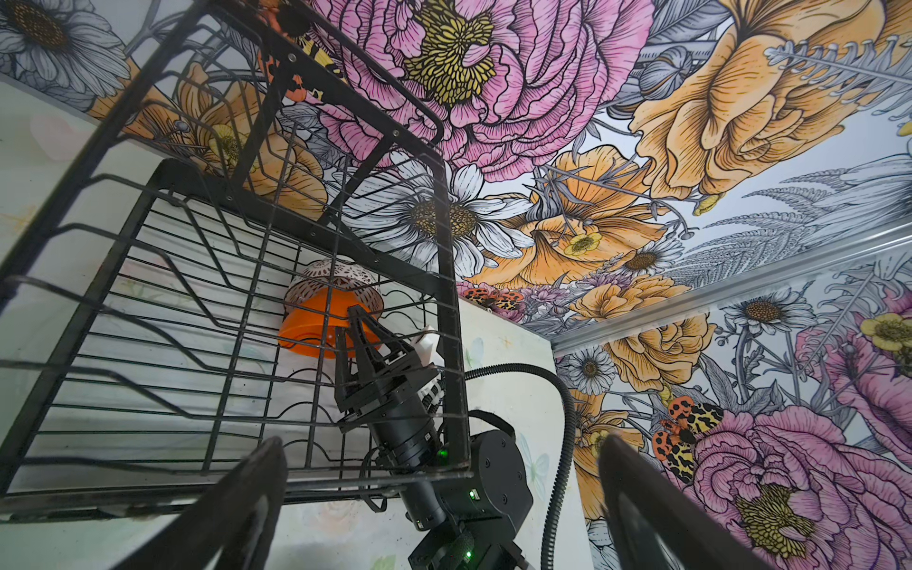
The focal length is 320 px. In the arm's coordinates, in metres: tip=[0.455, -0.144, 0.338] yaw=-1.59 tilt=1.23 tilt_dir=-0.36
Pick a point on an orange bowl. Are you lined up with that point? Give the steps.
Orange bowl: at (305, 331)
Spot straight below the gripper: (192, 505)
Offset right in the picture ≈ 0.037 m
Offset up in the picture ≈ 0.148 m
Picture right, in the arm's axes = (cos(yaw), sin(yaw)) = (cos(-1.59), sin(-1.59)) = (-0.019, -1.000)
Picture up, in the arm's axes = (-sin(yaw), cos(yaw)) = (1.000, -0.019)
Move = offset right · picture right + offset up · picture up = 0.037 · (-0.019, -1.000) + 0.148 · (1.000, -0.019) = (0.147, -0.040) m
Goal = tip + move = (0.455, -0.144) + (0.147, -0.040) = (0.602, -0.184) m
Distance to move = √(0.147² + (-0.040)²) = 0.152 m
Lined up (within 0.02 m)? 0.152 ≥ 0.02, so no
